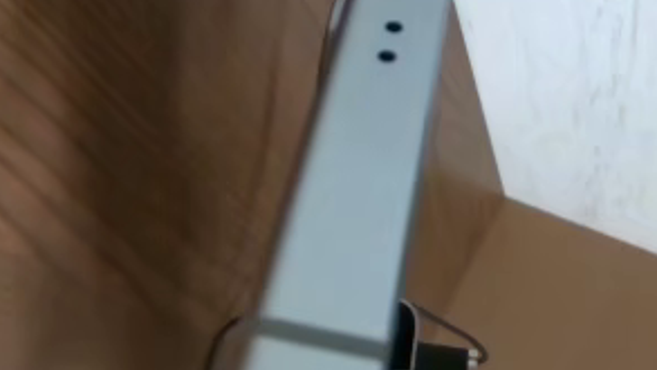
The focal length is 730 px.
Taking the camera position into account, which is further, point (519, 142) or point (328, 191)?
point (519, 142)

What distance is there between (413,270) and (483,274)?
9.10 inches

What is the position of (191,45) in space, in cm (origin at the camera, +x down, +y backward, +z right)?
(-7.4, -38.1, -7.2)

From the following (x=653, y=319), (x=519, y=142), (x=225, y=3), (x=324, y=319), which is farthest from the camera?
(x=653, y=319)

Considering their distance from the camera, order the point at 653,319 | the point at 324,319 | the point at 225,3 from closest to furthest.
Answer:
the point at 324,319, the point at 225,3, the point at 653,319

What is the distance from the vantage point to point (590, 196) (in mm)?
914

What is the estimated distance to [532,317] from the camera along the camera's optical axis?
3.289 feet

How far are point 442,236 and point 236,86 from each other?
52.2cm

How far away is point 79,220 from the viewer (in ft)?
1.183

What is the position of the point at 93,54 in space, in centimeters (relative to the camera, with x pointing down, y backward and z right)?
(-5.9, -32.6, -10.7)

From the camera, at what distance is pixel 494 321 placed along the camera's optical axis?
3.338 ft

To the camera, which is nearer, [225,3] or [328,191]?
[328,191]

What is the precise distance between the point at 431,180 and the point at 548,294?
326mm

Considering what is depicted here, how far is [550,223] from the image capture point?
1.043 meters

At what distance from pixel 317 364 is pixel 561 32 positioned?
0.591 meters

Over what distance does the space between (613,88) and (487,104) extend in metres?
0.186

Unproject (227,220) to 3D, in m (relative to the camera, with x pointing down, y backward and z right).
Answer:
(0.023, -0.476, -0.066)

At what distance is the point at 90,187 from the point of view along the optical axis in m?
0.359

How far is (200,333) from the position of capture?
19.84 inches

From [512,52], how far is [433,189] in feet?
0.608

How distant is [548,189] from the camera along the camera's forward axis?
3.167 ft

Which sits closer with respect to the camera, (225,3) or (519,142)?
(225,3)

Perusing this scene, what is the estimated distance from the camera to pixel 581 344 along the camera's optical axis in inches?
38.11
